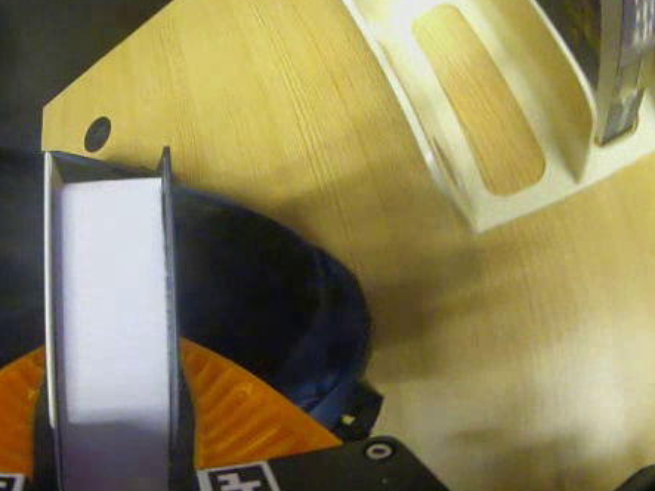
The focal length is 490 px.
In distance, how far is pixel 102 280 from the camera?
0.405ft

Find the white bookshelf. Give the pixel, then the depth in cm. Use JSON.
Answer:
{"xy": [475, 92], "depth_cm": 34.7}

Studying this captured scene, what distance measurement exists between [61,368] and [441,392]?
0.902 feet

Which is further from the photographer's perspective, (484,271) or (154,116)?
(154,116)

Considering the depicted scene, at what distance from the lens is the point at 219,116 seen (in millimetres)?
466

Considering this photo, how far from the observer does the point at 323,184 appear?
401 mm

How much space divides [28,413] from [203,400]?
43 millimetres

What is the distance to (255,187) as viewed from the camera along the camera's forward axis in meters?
0.43

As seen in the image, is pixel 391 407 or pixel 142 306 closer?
pixel 142 306

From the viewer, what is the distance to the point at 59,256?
0.12 m

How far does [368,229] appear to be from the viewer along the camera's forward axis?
1.225ft

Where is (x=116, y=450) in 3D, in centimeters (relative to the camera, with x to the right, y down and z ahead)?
(-4.8, 6.6, 11.1)

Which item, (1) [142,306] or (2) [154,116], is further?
(2) [154,116]

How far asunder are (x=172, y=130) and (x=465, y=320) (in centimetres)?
38.2

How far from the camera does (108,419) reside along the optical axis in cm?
11.3

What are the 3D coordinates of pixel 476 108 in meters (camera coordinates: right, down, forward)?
(0.124, -0.105, 0.345)

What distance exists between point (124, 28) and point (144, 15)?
3.7 cm

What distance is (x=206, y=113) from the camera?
0.48m

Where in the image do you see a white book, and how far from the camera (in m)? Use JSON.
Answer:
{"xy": [108, 298], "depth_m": 0.123}
